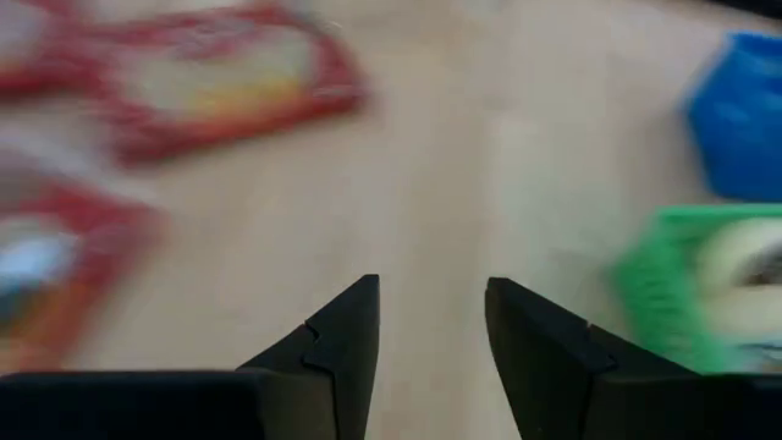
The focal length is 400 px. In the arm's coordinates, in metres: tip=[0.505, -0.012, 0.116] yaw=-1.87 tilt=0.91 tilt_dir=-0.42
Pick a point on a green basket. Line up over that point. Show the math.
Green basket: at (701, 289)
Going straight down, the gripper lands at: (380, 364)
Offset right in the image ≈ 0.149 m
Offset up in the image ≈ 0.030 m
Image right, in the arm's axes = (cos(yaw), sin(yaw)) = (cos(-1.87), sin(-1.87)) = (-0.295, -0.956)
Image up, in the arm's axes = (-sin(yaw), cos(yaw)) = (0.956, -0.295)
Move = offset right × image right + offset up × image up = 0.149 × (-0.295, -0.956) + 0.030 × (0.956, -0.295) = (-0.015, -0.151) m
Target = tip + move = (0.505, -0.012) + (-0.015, -0.151) = (0.490, -0.163) m
Length of the move = √((-0.015)² + (-0.151)²) = 0.152 m
Already lined up (within 0.02 m)? 0.152 ≥ 0.02, so no
